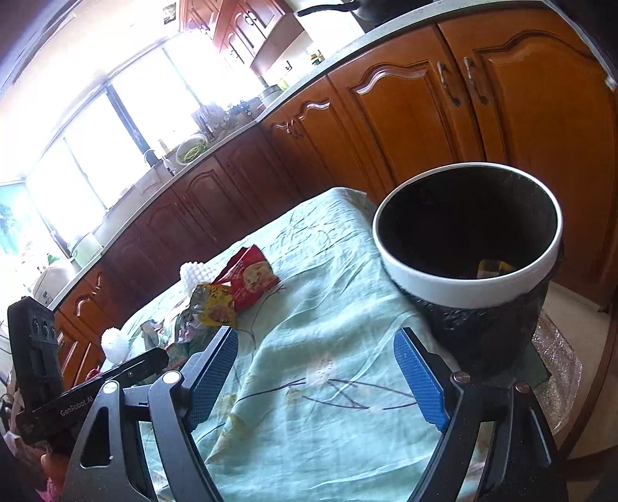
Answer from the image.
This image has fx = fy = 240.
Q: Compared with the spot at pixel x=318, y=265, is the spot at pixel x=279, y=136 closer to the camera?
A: no
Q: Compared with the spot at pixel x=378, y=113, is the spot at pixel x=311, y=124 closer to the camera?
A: no
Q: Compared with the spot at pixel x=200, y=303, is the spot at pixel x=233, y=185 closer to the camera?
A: no
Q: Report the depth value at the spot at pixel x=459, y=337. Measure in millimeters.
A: about 153mm
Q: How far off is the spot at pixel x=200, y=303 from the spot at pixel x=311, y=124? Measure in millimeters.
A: about 976mm
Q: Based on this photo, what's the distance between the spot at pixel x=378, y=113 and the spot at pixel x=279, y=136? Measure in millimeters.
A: about 848mm
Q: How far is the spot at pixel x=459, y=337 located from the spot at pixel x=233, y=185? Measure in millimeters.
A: about 1587mm
